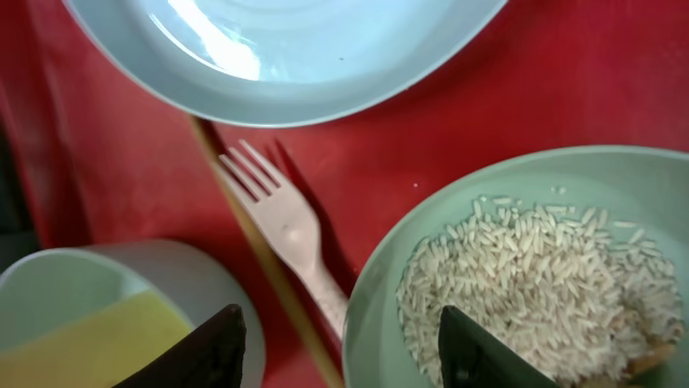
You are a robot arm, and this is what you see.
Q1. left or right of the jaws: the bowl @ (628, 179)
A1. Right.

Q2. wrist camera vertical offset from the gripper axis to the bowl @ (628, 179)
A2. 1 in up.

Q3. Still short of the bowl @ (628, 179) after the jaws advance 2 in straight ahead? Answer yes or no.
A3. No.

